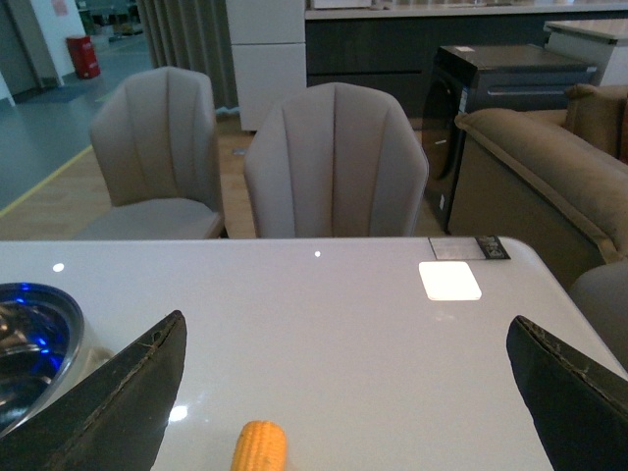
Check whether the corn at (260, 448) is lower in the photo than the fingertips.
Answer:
Yes.
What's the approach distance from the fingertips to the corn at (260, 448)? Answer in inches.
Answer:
5.6 inches in the pointing direction.
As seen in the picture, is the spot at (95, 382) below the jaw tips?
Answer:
Yes.
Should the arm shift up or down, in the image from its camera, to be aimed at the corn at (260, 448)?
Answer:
Head down to aim at the corn at (260, 448).
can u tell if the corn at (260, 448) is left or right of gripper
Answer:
It's left for the corn at (260, 448).
